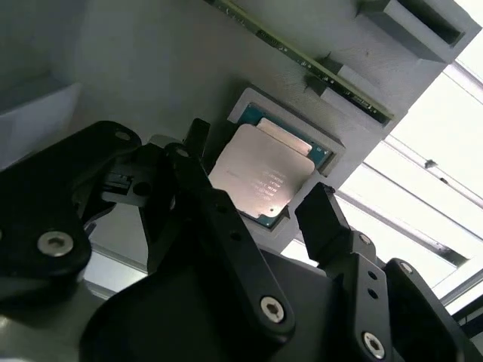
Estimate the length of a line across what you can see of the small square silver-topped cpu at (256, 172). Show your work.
True span ≈ 4.3 cm
Edges: (223, 149), (292, 197)
Span in the image = √((292 - 223)² + (197 - 149)²) = 84 px
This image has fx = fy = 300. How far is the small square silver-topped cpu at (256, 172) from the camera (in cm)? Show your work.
Distance from the camera = focal length × true span / span in the image = 300 × 4.3 / 84 = 15.4 cm
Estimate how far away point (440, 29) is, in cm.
11.1
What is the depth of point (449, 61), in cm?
11.4
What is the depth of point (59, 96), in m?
0.132
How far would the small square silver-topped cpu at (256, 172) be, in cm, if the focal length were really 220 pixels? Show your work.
Distance from the camera = focal length × true span / span in the image = 220 × 4.3 / 84 = 11.3 cm
